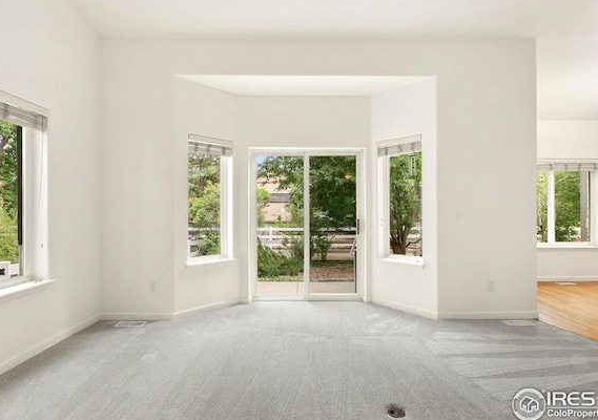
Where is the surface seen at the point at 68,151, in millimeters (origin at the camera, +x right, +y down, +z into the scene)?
(-2222, -561, 3636)

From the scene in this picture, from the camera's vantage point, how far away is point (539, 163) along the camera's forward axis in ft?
22.1

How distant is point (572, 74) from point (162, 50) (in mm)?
5279

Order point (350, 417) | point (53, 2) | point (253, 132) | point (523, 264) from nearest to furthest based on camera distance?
point (350, 417) < point (53, 2) < point (523, 264) < point (253, 132)

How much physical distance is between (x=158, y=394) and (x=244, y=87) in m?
3.52

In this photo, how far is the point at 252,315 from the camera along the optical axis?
14.1 ft

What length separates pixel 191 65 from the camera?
14.0ft

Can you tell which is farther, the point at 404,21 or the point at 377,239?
the point at 377,239

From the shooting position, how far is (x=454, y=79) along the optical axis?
4.24 metres

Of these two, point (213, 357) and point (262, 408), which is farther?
point (213, 357)

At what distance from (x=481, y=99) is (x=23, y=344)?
16.5 ft

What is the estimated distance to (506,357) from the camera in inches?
118

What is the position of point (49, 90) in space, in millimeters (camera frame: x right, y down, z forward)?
(-2209, -1057, 3355)

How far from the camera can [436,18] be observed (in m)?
3.86

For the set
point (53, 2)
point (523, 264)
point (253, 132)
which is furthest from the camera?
point (253, 132)

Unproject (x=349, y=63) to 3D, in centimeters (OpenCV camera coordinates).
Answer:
(58, -167, 427)

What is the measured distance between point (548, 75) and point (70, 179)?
19.6 feet

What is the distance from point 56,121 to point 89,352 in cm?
209

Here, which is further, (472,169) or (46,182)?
(472,169)

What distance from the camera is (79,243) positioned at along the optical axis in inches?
149

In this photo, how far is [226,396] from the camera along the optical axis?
2.36 m

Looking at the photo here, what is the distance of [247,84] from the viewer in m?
4.53

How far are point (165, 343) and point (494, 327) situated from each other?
3304mm
